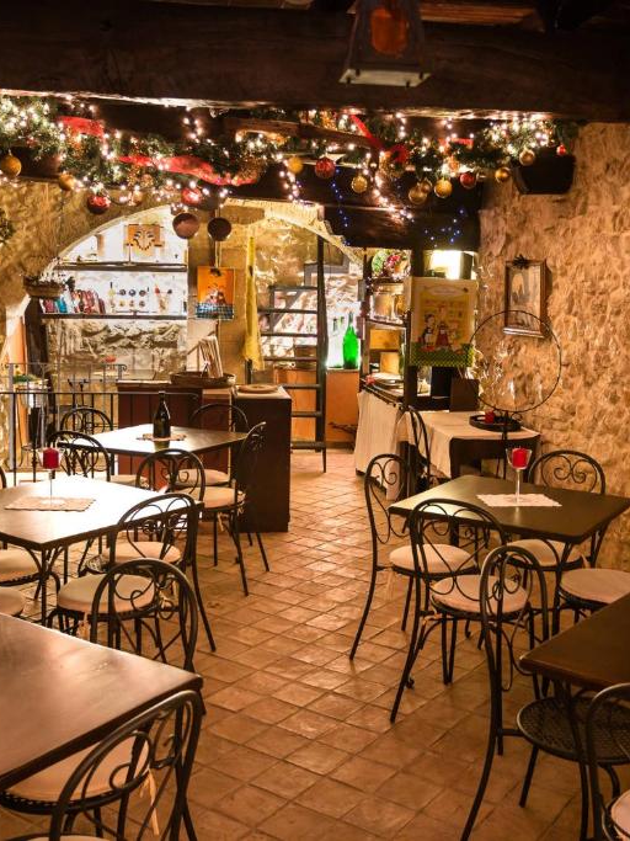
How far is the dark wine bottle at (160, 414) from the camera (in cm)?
568.0
